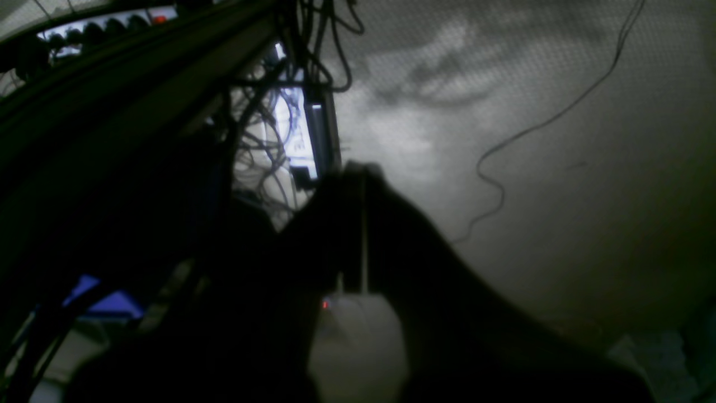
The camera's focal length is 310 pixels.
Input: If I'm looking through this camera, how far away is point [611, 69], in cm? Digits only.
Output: 55.2
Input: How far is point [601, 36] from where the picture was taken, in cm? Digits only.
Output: 52.1
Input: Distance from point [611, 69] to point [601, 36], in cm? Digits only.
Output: 6.8
